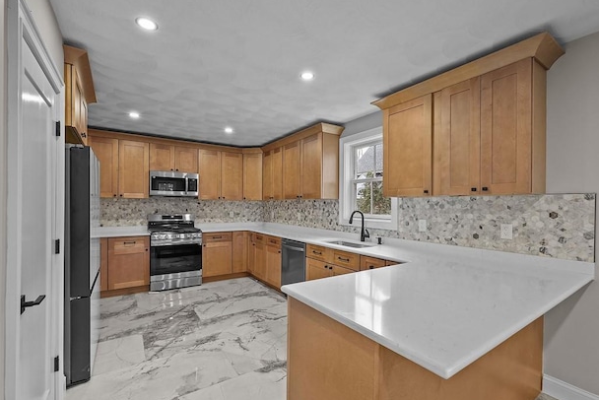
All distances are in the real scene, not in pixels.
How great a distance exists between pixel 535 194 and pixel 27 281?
3.09m

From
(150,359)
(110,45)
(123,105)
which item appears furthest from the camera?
(123,105)

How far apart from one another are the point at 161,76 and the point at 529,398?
3.69 metres

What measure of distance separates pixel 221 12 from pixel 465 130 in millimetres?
1962

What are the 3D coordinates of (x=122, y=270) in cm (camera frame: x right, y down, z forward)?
(-254, 101, 426)

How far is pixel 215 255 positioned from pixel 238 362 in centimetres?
274

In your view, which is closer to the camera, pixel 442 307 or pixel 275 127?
pixel 442 307

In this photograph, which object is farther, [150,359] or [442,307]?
[150,359]

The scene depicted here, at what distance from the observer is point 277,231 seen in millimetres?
5204

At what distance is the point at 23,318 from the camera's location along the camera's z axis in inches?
49.8

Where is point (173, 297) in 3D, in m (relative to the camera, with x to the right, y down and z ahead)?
(-1.78, 1.38, 4.22)

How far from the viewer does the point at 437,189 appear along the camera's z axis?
8.42 ft

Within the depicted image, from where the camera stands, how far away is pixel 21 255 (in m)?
1.21

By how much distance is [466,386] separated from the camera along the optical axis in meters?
1.40

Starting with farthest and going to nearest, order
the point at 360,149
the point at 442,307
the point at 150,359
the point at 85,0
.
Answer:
the point at 360,149 → the point at 150,359 → the point at 85,0 → the point at 442,307

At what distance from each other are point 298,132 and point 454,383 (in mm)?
3740

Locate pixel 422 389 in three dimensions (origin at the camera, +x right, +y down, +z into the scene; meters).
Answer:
(0.49, 0.75, 1.19)

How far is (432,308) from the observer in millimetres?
1325

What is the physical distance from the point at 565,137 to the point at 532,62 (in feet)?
1.86

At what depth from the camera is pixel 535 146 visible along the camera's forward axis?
6.65 ft

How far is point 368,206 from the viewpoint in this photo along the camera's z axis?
154 inches

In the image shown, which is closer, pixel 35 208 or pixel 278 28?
pixel 35 208

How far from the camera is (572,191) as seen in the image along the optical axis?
2.04m
